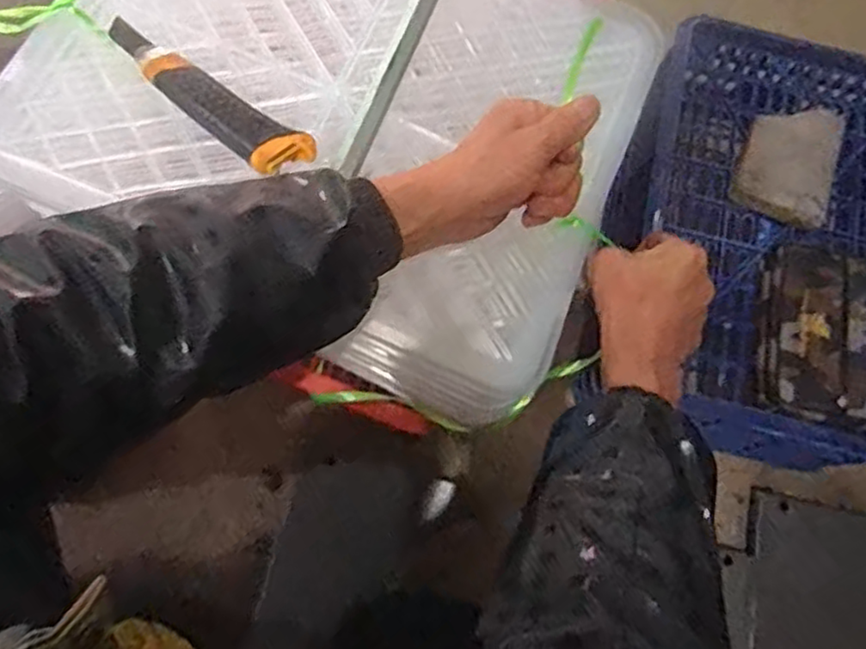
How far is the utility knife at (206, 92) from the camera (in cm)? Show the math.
Edge pixels: (107, 35), (314, 162)
Actual size across the line of sight ≈ 16.8 cm
Apparent size = √((314 − 107)² + (162 − 35)²) = 243 px
Focal length ≈ 680 px
Depth = focal length × actual size / apparent size = 680 × 16.8 / 243 = 47.0 cm
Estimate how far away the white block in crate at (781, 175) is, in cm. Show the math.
Edge pixels: (816, 108), (791, 226)
Actual size across the line of sight ≈ 13.4 cm
Apparent size = √((816 − 791)² + (226 − 108)²) = 121 px
Depth = focal length × actual size / apparent size = 680 × 13.4 / 121 = 75.3 cm
